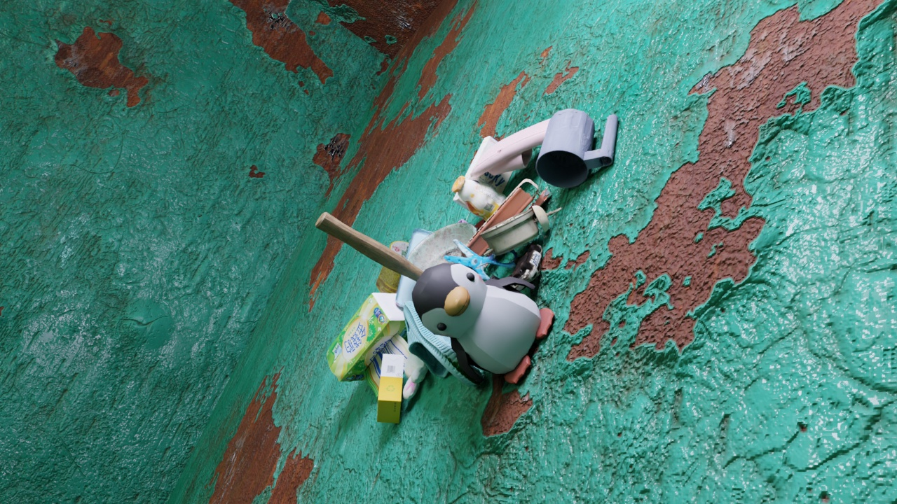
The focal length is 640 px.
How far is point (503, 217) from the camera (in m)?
1.093
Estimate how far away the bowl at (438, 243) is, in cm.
122.8
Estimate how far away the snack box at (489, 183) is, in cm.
128.9
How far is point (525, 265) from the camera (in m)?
0.983
